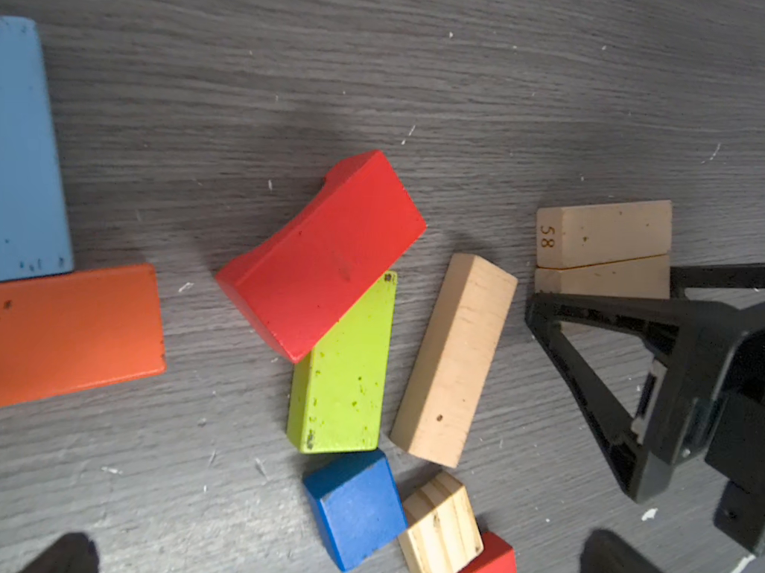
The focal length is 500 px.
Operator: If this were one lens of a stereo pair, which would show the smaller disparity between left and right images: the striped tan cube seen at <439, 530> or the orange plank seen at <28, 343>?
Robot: The striped tan cube
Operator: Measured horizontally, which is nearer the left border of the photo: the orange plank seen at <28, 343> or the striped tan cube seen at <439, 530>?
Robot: The orange plank
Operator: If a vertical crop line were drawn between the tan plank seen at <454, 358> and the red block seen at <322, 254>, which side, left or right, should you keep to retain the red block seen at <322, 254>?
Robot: Left
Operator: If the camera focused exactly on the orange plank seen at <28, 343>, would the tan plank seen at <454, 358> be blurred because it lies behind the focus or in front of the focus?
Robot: Behind the focus
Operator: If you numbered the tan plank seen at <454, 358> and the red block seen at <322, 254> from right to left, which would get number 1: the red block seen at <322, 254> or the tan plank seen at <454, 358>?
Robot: The tan plank
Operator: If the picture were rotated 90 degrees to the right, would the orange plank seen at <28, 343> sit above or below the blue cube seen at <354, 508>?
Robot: Above
